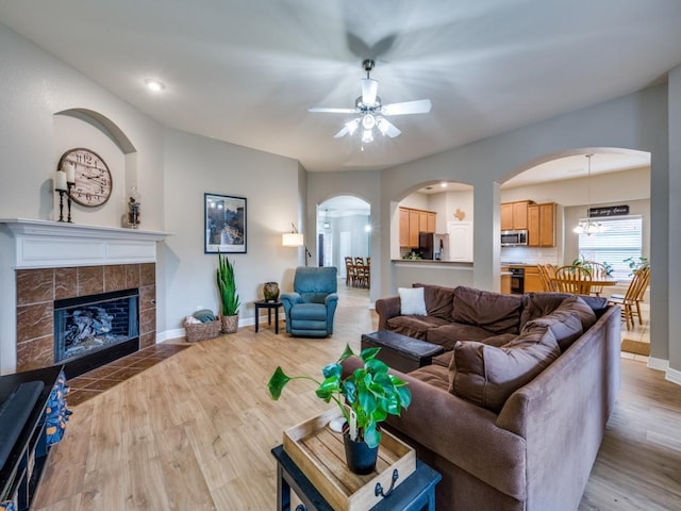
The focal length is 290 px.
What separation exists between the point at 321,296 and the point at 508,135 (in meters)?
3.68

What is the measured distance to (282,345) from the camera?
3.83m

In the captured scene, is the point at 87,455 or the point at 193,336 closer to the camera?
the point at 87,455

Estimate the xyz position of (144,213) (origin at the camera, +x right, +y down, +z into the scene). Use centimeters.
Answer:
(-255, -55, 371)

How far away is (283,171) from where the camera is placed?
17.2 ft

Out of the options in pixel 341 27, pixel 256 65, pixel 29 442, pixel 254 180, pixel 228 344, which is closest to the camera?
pixel 29 442

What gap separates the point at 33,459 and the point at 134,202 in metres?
2.71

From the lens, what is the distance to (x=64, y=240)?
2.67 meters

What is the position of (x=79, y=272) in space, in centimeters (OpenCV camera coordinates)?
(-261, 16, 285)

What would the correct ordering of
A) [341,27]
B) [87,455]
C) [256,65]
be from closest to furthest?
1. [87,455]
2. [341,27]
3. [256,65]

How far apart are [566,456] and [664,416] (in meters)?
1.90

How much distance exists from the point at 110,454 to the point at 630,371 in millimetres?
4675

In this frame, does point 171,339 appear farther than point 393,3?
Yes

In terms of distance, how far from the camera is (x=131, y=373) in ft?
9.70

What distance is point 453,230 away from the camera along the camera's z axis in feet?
25.9

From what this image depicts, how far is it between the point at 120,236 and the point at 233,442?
2.67 meters

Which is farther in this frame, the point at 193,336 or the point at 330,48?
the point at 193,336

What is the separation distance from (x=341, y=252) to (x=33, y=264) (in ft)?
34.9

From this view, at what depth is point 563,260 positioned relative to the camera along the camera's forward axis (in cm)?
676

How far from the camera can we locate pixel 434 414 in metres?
1.16

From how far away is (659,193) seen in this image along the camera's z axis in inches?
119

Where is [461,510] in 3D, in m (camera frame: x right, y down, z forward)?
(0.46, 0.96, 1.08)

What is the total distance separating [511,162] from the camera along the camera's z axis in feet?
13.6
